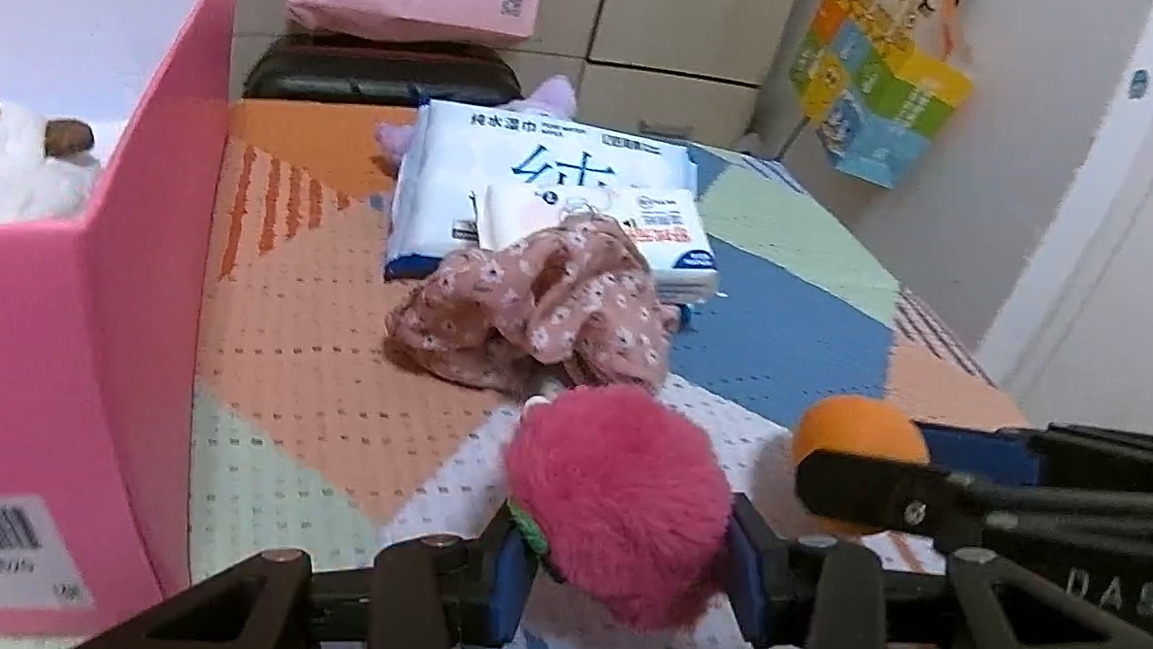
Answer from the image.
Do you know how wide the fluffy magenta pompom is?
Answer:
I'd say 4.5 centimetres.
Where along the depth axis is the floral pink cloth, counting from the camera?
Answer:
Roughly 20.7 centimetres from the viewpoint.
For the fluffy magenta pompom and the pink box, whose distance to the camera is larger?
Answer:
The farther one is the fluffy magenta pompom.
